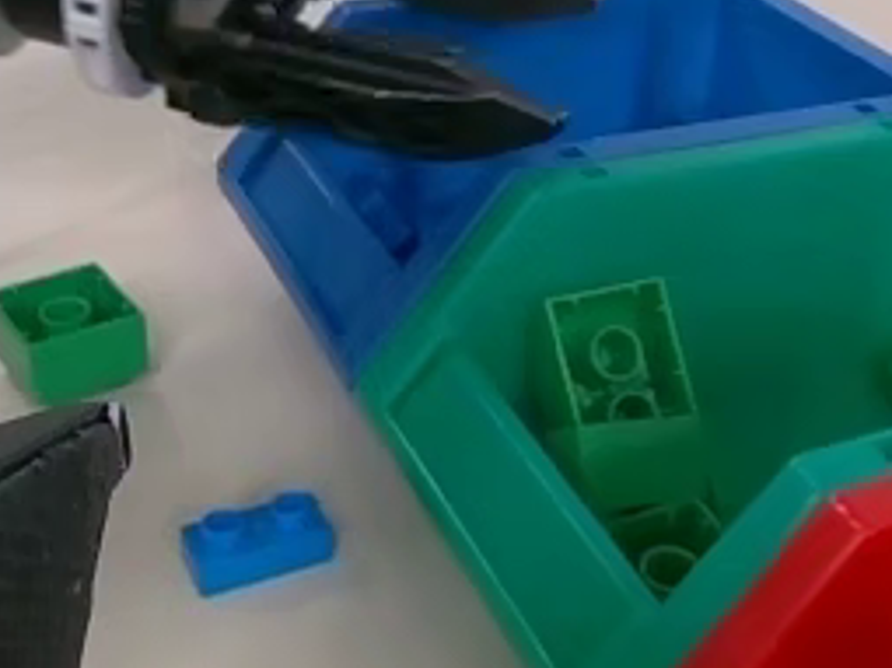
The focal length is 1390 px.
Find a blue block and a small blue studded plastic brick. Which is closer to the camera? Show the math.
Blue block: pixel (690, 57), depth ≈ 44.7 cm
Small blue studded plastic brick: pixel (232, 547), depth ≈ 30.0 cm
Comparison: 30.0 < 44.7
Closer to the camera: small blue studded plastic brick
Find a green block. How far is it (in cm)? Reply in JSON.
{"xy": [71, 337], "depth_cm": 34.8}
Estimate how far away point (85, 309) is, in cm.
35.9
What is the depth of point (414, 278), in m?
0.320
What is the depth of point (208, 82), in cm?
31.3
